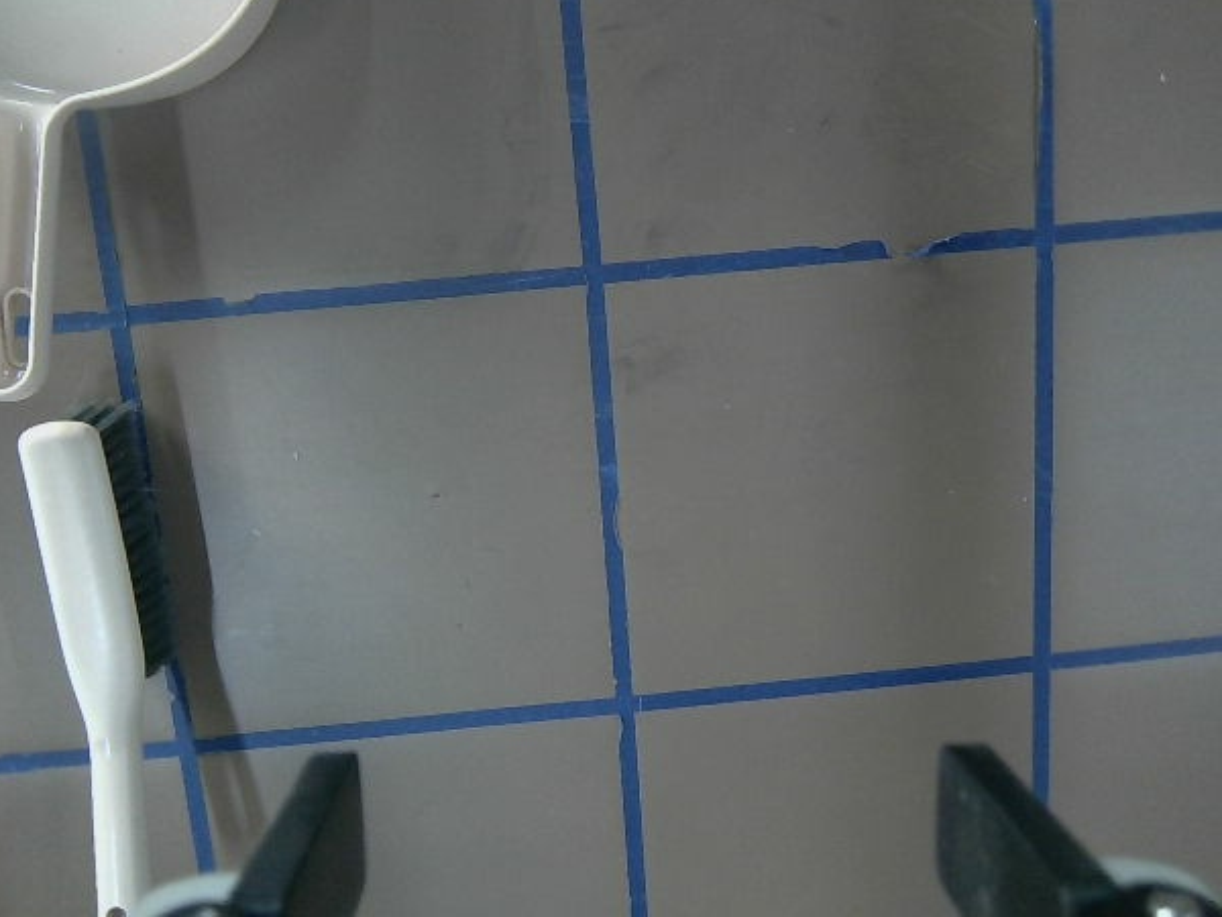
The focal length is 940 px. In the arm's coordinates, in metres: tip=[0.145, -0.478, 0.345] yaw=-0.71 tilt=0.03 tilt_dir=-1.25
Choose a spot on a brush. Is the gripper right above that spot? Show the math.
Brush: at (84, 467)
Spot straight below the gripper: (580, 465)
Error right in the image ≈ -0.231 m
Error up in the image ≈ 0.014 m
Image right, in the arm's axes = (cos(yaw), sin(yaw)) = (cos(-0.71), sin(-0.71)) = (0.758, -0.652)
Image up, in the arm's axes = (-sin(yaw), cos(yaw)) = (0.652, 0.758)
Move = error right * image right + error up * image up = -0.231 * (0.758, -0.652) + 0.014 * (0.652, 0.758) = (-0.166, 0.161) m
New position = tip + move = (0.145, -0.478) + (-0.166, 0.161) = (-0.021, -0.317) m
Distance to move = sqrt((-0.166)^2 + 0.161^2) = 0.231 m
Lined up (within 0.02 m)? 0.231 >= 0.02, so no
